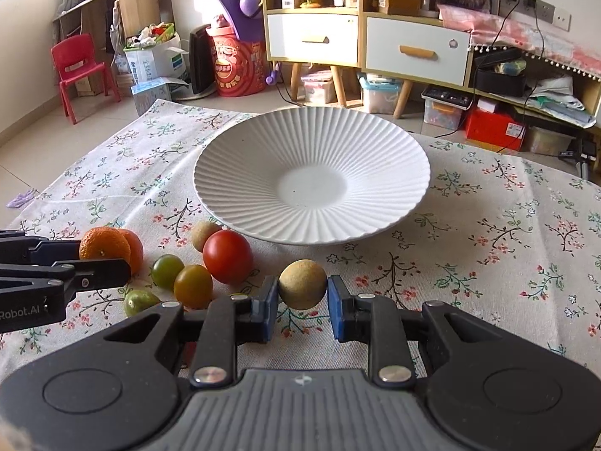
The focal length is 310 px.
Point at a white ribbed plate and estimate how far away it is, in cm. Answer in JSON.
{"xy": [305, 176], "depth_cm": 30.6}
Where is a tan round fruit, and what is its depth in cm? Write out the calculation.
Pixel: (303, 282)
Endpoints: (303, 260), (303, 310)
Span in the image = 310 - 260 = 50 px
True span ≈ 2.3 cm
Distance from the camera = focal length * true span / span in the image = 310 * 2.3 / 50 = 14.3 cm
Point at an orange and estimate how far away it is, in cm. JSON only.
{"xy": [134, 242], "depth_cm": 22.5}
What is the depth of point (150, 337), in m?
0.068
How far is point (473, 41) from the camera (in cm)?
78.6
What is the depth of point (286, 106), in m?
1.229
